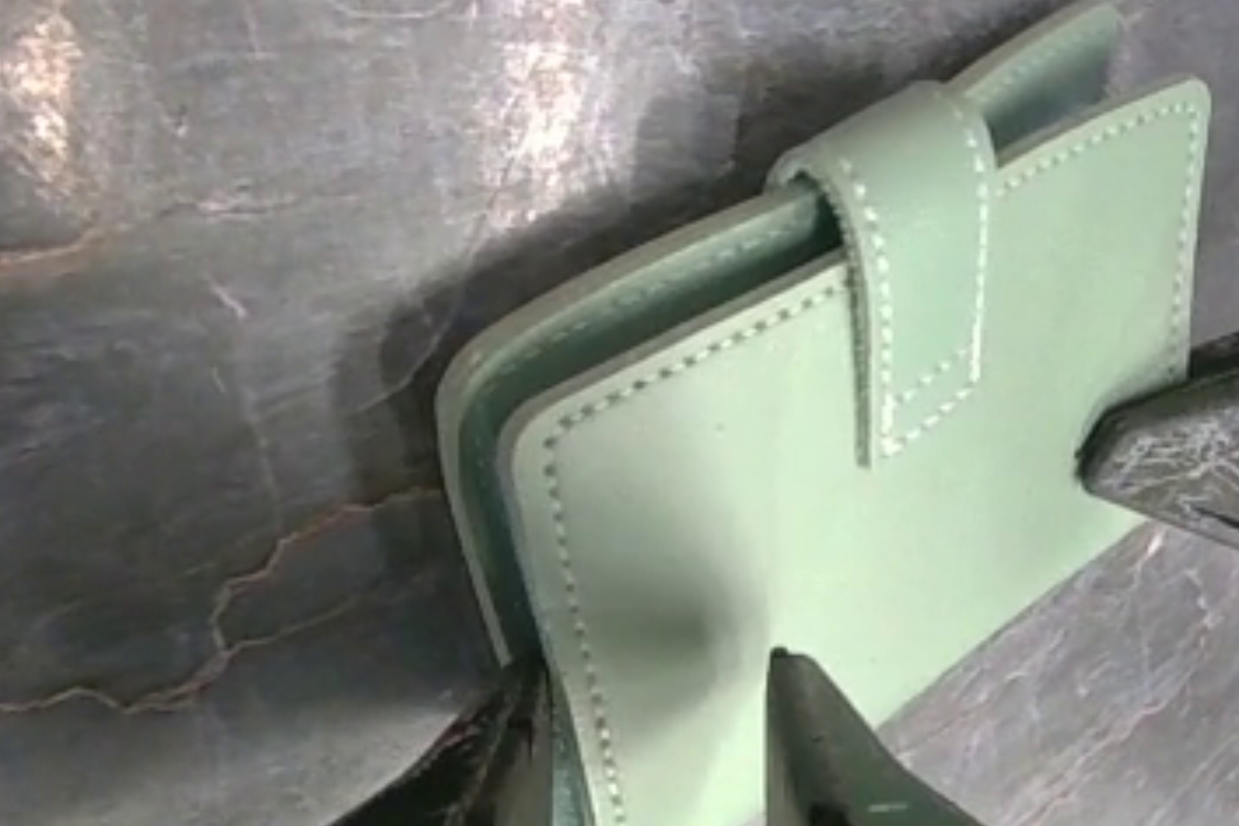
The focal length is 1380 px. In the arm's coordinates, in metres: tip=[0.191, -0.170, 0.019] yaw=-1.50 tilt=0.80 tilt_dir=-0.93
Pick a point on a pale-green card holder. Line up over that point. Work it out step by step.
Pale-green card holder: pixel (782, 432)
Going straight down, the gripper lands at: (656, 689)
Error right in the image: about 0.015 m
Error up in the image: about 0.027 m
Image right, in the arm's axes = (cos(yaw), sin(yaw)) = (cos(-1.50), sin(-1.50)) = (0.071, -0.997)
Image up, in the arm's axes = (-sin(yaw), cos(yaw)) = (0.997, 0.071)
Move = error right * image right + error up * image up = 0.015 * (0.071, -0.997) + 0.027 * (0.997, 0.071) = (0.028, -0.013) m
Target = tip + move = (0.191, -0.170) + (0.028, -0.013) = (0.219, -0.183) m
Length of the move = sqrt(0.028^2 + (-0.013)^2) = 0.031 m
Already lined up (within 0.02 m)? 0.031 >= 0.02, so no
